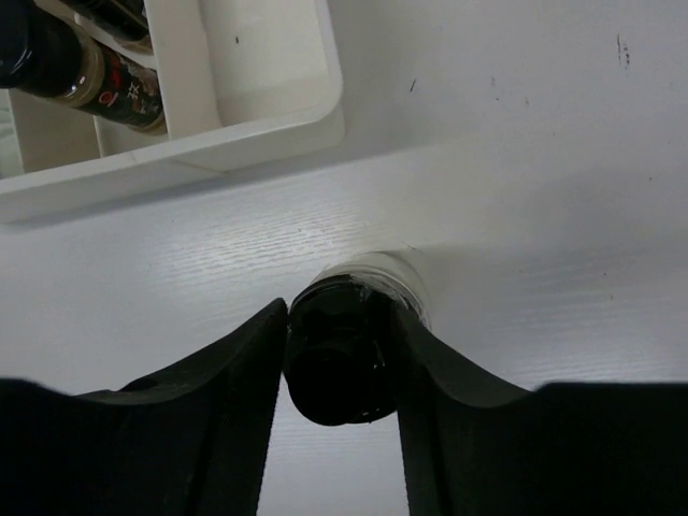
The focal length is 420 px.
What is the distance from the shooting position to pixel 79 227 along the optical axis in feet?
0.956

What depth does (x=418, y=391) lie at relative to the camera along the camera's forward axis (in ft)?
0.279

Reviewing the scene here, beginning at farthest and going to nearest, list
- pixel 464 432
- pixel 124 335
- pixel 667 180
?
pixel 124 335 → pixel 667 180 → pixel 464 432

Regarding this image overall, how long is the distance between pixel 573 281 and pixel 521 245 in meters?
0.036

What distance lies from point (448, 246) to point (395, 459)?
140 mm

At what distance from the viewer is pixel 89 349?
29.6 centimetres

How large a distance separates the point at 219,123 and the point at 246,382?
21.1 centimetres

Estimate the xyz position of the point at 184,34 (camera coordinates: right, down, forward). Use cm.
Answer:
(-9.5, -12.4, 23.5)

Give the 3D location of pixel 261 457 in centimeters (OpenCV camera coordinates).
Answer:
(-2.5, 5.6, 11.5)

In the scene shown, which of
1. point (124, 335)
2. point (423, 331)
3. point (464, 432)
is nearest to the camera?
point (464, 432)

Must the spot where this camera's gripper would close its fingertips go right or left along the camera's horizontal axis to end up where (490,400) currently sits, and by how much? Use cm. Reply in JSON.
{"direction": "right", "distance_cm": 2.7}

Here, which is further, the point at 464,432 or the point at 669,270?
the point at 669,270

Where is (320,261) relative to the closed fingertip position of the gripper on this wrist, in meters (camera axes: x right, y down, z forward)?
(-0.015, -0.015, 0.118)

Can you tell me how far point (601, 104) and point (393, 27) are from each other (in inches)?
5.06

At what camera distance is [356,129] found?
25.9 cm

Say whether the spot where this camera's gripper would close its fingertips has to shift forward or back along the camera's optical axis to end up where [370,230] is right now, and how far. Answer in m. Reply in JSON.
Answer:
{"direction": "forward", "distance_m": 0.113}

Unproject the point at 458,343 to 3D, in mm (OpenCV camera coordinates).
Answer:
(64, 54, 258)

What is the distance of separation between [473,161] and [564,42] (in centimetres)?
8.3

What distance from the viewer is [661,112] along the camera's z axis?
0.766 feet

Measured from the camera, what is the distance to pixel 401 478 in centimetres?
26.9

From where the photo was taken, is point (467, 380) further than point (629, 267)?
No

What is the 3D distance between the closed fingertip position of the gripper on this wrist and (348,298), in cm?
0.9

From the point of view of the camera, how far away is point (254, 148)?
206 mm

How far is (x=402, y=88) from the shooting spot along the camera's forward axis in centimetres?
25.3

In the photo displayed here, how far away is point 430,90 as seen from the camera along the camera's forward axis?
25.1 centimetres

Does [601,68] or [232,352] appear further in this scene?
[601,68]

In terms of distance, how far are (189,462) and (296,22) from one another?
259mm
